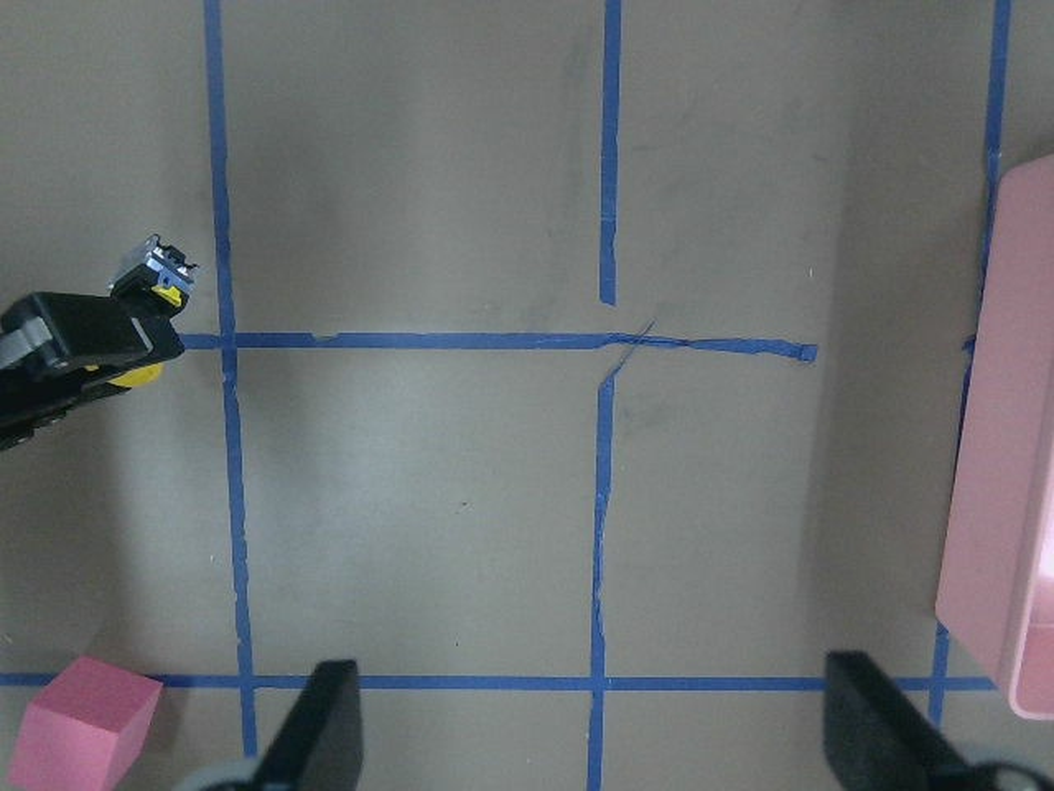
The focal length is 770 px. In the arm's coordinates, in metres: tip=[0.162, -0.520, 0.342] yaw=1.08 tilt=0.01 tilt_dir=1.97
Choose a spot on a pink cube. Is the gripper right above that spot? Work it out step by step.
Pink cube: pixel (83, 734)
Spot straight below the gripper: (551, 436)
Gap right in the picture ≈ -0.290 m
Gap up in the picture ≈ -0.170 m
Picture right, in the arm's axes = (cos(yaw), sin(yaw)) = (cos(1.08), sin(1.08)) = (0.471, 0.882)
Picture up, in the arm's axes = (-sin(yaw), cos(yaw)) = (-0.882, 0.471)
Move = gap right · picture right + gap up · picture up = -0.290 · (0.471, 0.882) + (-0.170) · (-0.882, 0.471) = (0.013, -0.336) m
New position = tip + move = (0.162, -0.520) + (0.013, -0.336) = (0.175, -0.856) m
Length of the move = √(0.013² + (-0.336)²) = 0.336 m
Lined up (within 0.02 m)? 0.336 ≥ 0.02, so no
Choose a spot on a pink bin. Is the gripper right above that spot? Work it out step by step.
Pink bin: pixel (997, 575)
Spot straight below the gripper: (551, 436)
Gap right in the picture ≈ 0.254 m
Gap up in the picture ≈ -0.079 m
Picture right, in the arm's axes = (cos(yaw), sin(yaw)) = (cos(1.08), sin(1.08)) = (0.471, 0.882)
Picture up, in the arm's axes = (-sin(yaw), cos(yaw)) = (-0.882, 0.471)
Move = gap right · picture right + gap up · picture up = 0.254 · (0.471, 0.882) + (-0.079) · (-0.882, 0.471) = (0.189, 0.187) m
New position = tip + move = (0.162, -0.520) + (0.189, 0.187) = (0.351, -0.333) m
Length of the move = √(0.189² + 0.187²) = 0.266 m
Lined up (within 0.02 m)? 0.266 ≥ 0.02, so no
